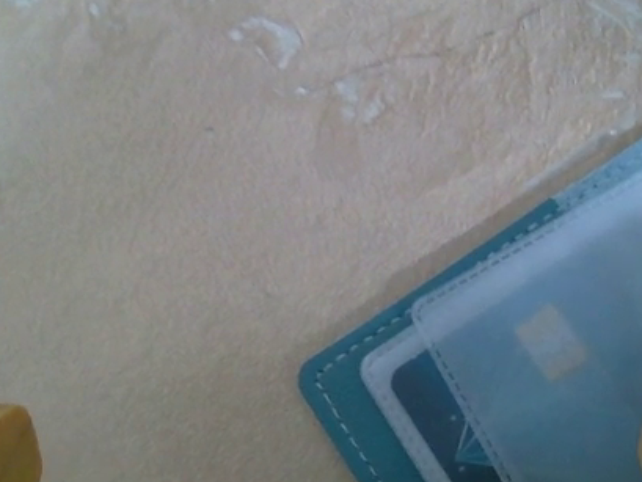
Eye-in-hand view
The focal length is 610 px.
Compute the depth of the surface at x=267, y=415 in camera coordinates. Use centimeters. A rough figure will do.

12cm

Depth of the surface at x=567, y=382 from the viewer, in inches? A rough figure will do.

4in

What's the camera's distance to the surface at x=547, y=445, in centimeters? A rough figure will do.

11cm

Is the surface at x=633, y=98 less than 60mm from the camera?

No

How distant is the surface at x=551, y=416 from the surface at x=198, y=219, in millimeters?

76mm

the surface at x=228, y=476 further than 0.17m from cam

No

